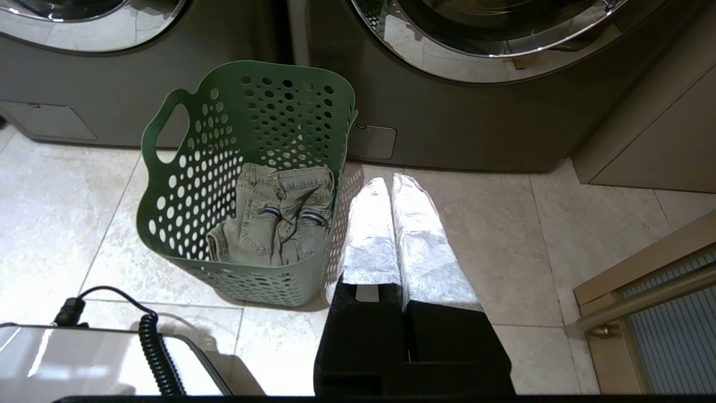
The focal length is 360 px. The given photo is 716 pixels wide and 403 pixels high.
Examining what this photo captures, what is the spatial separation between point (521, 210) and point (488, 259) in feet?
0.546

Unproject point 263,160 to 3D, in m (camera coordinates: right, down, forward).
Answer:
(-0.216, -0.091, 0.827)

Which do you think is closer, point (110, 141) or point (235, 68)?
point (235, 68)

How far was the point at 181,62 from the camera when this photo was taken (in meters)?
0.684

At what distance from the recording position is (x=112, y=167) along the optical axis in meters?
0.868

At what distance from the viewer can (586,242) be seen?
0.834 metres

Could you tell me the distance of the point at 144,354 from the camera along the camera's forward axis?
1.422ft

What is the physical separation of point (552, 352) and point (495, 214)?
315 mm

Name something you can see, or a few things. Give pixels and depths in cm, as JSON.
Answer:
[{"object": "basket", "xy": [185, 185], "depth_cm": 57.7}]

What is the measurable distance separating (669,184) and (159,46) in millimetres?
1200

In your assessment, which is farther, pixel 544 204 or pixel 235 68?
pixel 544 204

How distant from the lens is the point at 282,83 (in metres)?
0.670

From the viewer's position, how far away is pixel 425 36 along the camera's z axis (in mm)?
573

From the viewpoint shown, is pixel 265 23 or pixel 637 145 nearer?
pixel 265 23

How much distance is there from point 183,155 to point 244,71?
197 millimetres

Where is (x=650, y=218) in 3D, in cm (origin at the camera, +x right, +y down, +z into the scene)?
(72.3, 4.6, 87.8)

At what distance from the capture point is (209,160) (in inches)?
25.74

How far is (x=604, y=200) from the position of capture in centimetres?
89.7
